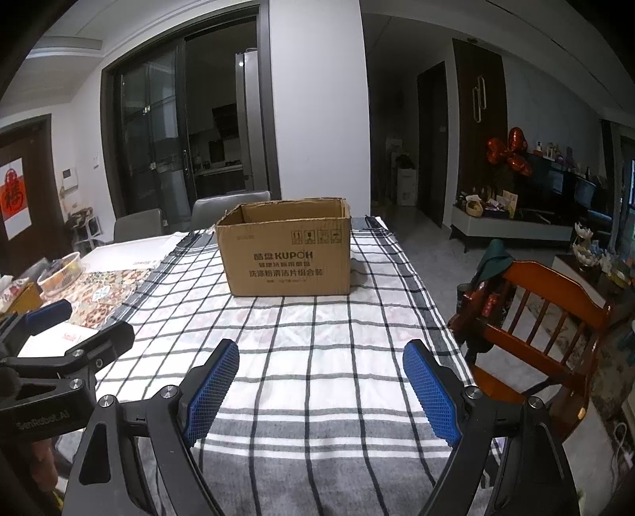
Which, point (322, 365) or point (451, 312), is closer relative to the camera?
point (322, 365)

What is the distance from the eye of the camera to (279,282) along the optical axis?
449mm

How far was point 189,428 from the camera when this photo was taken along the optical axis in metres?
0.061

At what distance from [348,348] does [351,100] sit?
1495 mm

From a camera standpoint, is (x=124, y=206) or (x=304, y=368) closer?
(x=304, y=368)

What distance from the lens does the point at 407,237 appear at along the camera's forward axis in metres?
2.496

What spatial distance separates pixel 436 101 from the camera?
7.336 feet

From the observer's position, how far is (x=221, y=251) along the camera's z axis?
419mm

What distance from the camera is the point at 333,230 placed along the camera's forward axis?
0.392 metres

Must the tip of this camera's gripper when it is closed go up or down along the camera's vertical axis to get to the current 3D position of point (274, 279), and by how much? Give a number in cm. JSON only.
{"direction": "up", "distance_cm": 2.6}

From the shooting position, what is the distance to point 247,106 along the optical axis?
4.596 ft

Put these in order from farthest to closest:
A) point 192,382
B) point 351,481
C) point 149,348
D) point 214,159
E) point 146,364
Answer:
point 214,159, point 149,348, point 146,364, point 351,481, point 192,382

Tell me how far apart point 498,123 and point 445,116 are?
64.4 cm

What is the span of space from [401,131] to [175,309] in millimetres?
3904

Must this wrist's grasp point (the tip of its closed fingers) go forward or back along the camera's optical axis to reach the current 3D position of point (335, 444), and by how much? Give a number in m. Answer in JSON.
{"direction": "forward", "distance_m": 0.091}

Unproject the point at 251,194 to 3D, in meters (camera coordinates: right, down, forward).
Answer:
(-0.275, -0.312, 0.909)

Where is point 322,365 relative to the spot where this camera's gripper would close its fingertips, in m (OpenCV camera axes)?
(0.001, 0.091, 0.194)

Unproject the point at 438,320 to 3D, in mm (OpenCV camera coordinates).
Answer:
(199, 79, 375)

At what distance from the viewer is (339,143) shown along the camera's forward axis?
4.567ft

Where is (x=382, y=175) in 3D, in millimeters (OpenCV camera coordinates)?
(977, -1557, 3580)

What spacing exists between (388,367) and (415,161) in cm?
372.7

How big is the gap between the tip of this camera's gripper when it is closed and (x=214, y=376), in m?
0.062

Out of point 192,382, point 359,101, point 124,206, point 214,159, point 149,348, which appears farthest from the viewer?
point 214,159

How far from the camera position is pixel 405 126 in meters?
3.116

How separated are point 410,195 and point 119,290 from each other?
372.8 centimetres

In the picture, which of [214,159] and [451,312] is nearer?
[451,312]

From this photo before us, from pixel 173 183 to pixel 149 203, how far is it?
0.335m
